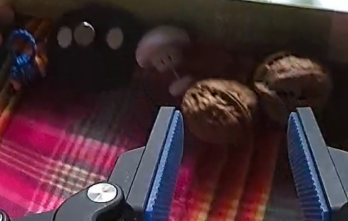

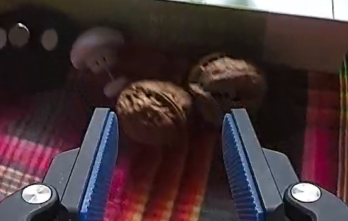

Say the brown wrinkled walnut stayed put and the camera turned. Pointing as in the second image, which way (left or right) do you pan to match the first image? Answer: left
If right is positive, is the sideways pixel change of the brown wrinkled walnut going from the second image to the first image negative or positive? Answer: positive
